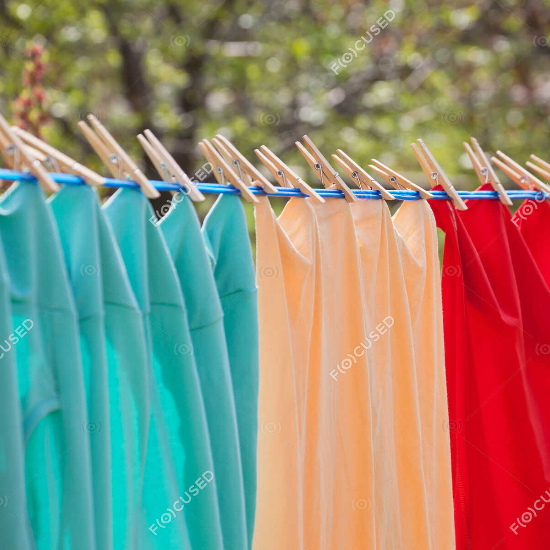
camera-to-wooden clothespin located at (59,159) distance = 0.913 m
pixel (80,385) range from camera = 0.893 m
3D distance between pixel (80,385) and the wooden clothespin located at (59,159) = 0.173 m
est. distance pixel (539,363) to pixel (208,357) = 0.379 m
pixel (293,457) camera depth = 1.023 m
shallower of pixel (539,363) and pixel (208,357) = pixel (208,357)
